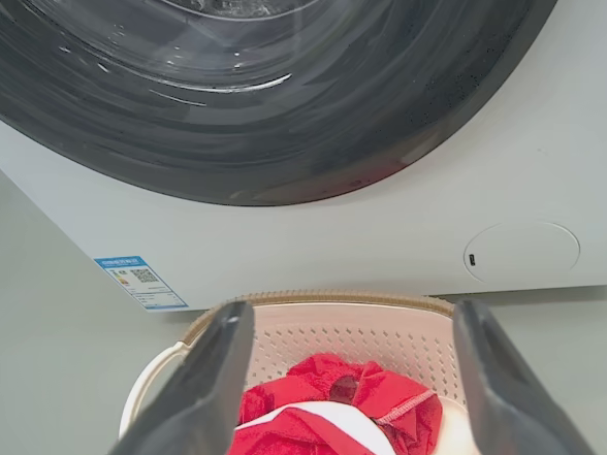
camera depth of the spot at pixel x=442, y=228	48.5 cm
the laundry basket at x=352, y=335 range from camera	48.4 cm
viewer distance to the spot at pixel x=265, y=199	45.2 cm
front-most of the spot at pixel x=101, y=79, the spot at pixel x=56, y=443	the spot at pixel x=101, y=79
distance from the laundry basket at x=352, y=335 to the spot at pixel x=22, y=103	34.1 cm
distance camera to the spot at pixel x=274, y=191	44.4 cm
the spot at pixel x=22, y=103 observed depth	46.1 cm
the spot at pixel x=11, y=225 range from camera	113.5 cm
